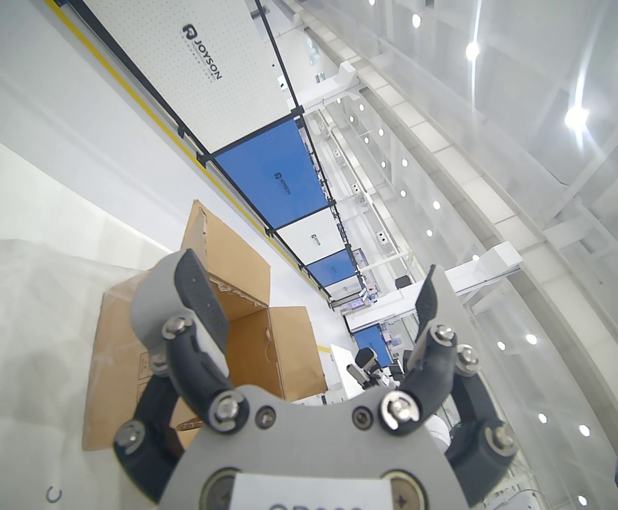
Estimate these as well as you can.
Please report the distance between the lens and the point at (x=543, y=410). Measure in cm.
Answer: I'd estimate 492.8 centimeters.
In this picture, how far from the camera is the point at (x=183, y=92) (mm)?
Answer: 1900 millimeters.
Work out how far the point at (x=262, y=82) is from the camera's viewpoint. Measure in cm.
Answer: I'd say 201.7 centimeters.
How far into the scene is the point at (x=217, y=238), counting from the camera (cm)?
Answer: It's 45.9 centimeters away.
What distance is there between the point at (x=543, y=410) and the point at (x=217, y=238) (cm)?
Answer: About 813.3 centimeters, straight-line.
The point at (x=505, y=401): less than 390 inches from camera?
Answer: Yes
